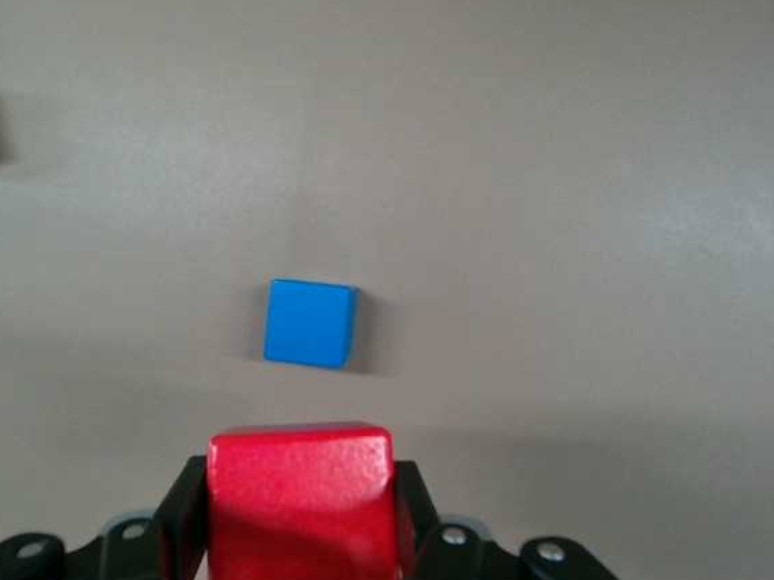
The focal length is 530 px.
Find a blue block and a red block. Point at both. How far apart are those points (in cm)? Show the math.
Blue block: pixel (311, 322), depth ≈ 31.0 cm
Red block: pixel (300, 519), depth ≈ 13.7 cm
Gap in the image plane ≈ 4.4 cm
Depth gap = 31.0 − 13.7 = 17.3 cm
Distance = √(gap in the image plane² + depth gap²) = √(4.4² + 17.3²) = 17.9 cm
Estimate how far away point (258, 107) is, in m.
0.361
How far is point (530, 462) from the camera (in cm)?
34.7
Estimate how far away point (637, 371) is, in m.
0.336
